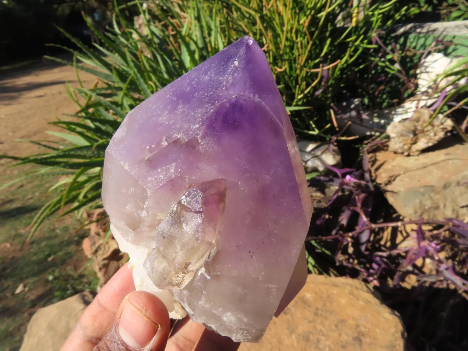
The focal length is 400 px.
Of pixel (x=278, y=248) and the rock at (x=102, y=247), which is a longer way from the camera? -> rock at (x=102, y=247)
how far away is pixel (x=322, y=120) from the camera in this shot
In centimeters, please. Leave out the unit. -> 62.2
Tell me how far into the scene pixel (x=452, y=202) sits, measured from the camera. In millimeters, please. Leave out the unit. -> 504
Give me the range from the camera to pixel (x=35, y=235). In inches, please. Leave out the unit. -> 28.3
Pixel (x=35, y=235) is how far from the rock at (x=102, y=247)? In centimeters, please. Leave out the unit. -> 18.0
